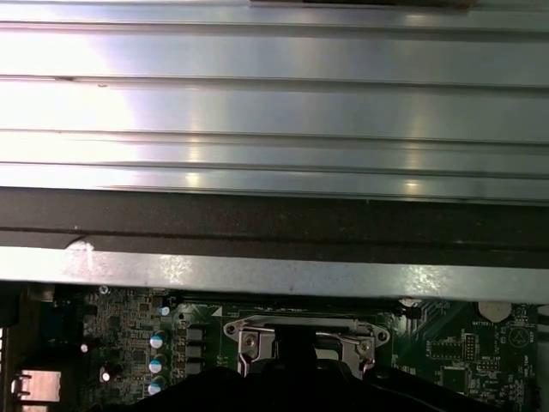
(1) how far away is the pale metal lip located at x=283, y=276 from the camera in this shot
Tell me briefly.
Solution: 6.6 centimeters from the camera.
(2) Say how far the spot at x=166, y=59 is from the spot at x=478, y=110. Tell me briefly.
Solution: Close to 22.0 centimeters.
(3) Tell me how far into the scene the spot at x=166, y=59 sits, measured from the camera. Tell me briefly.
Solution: Depth: 24.2 centimeters.
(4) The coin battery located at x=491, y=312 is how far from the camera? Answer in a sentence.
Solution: The depth is 20.3 centimeters.
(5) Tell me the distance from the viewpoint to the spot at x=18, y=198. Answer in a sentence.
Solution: It's roughly 6.5 centimeters from the lens.
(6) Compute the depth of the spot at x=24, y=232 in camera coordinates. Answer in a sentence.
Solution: The spot at x=24, y=232 sits about 6.6 centimeters away.
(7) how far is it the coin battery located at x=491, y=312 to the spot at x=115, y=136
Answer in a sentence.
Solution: They're about 27.7 centimeters apart.
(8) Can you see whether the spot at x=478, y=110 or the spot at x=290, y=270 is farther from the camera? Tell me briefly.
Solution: The spot at x=478, y=110, by depth.
